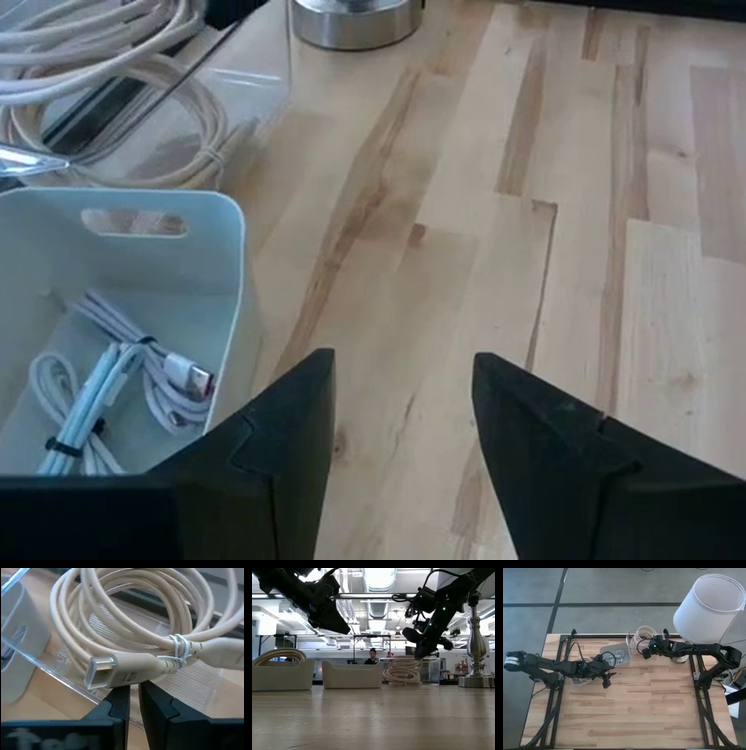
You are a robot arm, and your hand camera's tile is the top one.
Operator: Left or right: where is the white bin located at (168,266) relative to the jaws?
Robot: left
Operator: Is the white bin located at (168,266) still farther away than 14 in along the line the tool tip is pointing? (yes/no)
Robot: no
